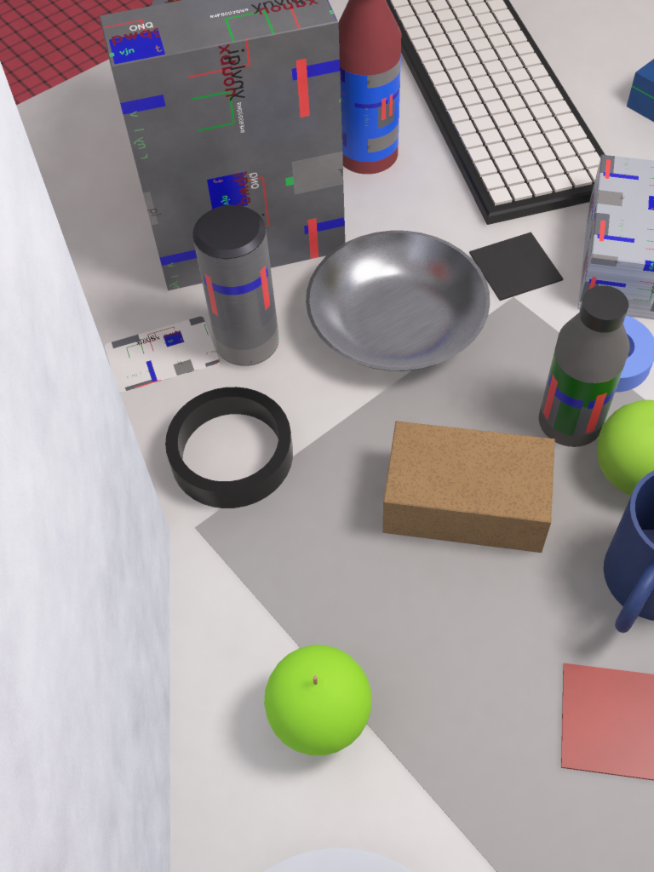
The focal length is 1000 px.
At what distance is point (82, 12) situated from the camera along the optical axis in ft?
8.309

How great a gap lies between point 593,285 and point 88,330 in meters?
0.453

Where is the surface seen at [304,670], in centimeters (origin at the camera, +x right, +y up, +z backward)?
(-1.4, -14.3, -61.2)

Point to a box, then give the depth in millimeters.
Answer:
(233, 121), 740 millimeters

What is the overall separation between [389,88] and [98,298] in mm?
311

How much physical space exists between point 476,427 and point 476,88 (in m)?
0.389

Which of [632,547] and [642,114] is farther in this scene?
[642,114]

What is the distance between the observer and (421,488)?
0.696 meters

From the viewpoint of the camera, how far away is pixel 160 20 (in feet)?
2.307

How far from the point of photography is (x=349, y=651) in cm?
68.2

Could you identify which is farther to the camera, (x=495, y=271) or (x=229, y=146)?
(x=495, y=271)

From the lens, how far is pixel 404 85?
100.7 centimetres

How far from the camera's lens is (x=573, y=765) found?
63.3cm

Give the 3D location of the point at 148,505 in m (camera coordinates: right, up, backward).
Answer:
(-0.117, -0.046, -0.658)

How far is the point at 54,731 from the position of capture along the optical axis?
1.279 ft

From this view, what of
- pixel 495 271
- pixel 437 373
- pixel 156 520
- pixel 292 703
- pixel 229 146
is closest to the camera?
pixel 292 703

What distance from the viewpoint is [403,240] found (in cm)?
85.5

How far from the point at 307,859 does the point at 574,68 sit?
0.793 meters
